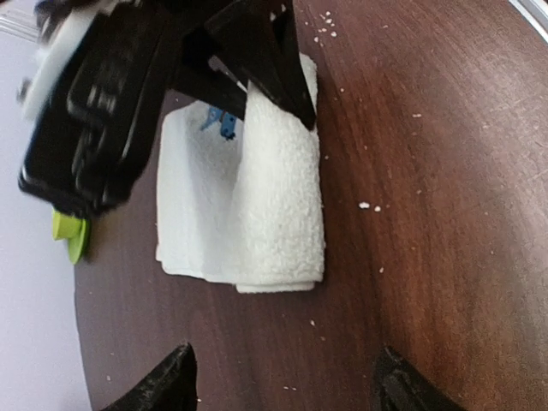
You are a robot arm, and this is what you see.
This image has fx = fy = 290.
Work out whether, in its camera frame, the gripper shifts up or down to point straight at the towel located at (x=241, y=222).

up

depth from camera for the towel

~12.1cm

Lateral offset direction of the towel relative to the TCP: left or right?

left

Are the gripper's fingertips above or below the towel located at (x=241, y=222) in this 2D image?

below

